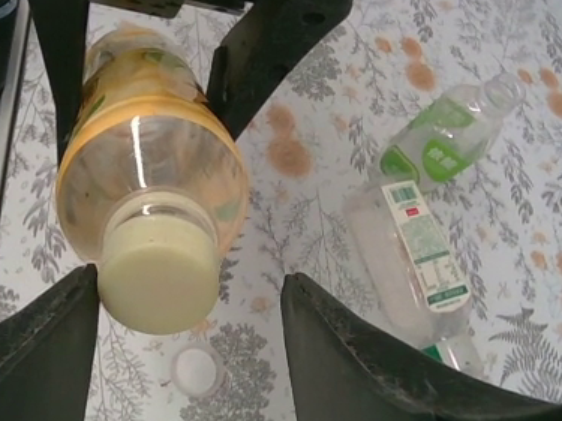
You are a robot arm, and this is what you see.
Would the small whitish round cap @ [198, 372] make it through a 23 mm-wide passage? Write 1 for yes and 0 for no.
0
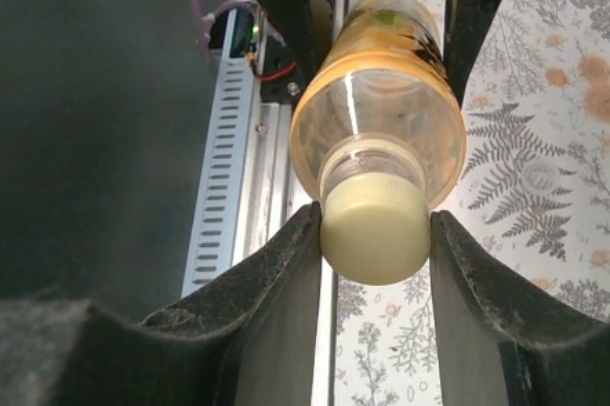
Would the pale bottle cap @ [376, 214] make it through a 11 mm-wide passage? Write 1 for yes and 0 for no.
0
